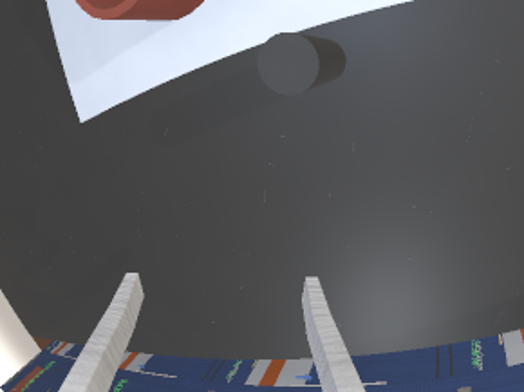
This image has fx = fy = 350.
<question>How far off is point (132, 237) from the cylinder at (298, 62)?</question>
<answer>28.0 cm</answer>
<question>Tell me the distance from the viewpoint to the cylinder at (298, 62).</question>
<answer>14.6 cm</answer>
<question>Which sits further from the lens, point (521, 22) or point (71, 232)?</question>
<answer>point (71, 232)</answer>
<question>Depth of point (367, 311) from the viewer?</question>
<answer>27.5 cm</answer>
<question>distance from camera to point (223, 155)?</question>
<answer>27.1 cm</answer>
